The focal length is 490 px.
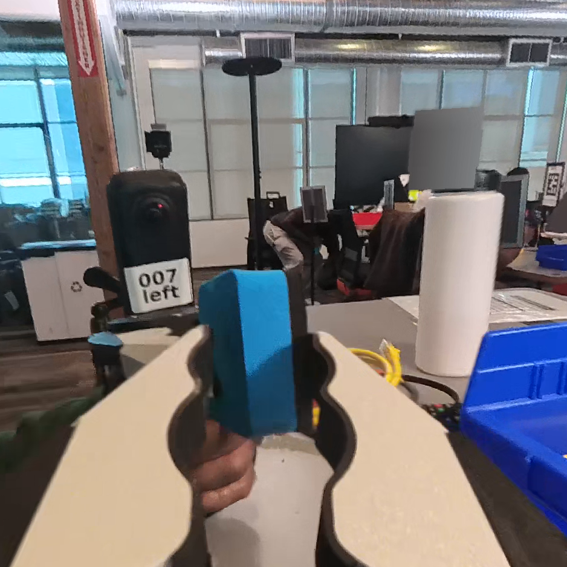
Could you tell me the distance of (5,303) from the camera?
429.3cm

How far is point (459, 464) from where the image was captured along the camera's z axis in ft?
0.274

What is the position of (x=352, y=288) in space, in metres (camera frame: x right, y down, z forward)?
(0.531, 0.094, 3.875)

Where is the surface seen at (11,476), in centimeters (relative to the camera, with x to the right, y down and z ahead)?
(-4.7, 3.3, 7.7)

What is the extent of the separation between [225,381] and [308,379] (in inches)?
1.11

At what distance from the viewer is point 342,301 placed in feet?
12.989

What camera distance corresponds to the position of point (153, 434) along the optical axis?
8.7cm

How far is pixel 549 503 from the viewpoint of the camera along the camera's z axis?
25.0cm

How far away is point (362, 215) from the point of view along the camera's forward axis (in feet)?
13.526

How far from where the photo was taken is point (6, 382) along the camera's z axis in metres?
3.022

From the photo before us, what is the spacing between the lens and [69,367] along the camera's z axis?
326.7 cm

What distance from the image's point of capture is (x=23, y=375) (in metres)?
3.132

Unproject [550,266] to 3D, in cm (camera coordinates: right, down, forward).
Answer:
(135.0, -4.3, 258.2)
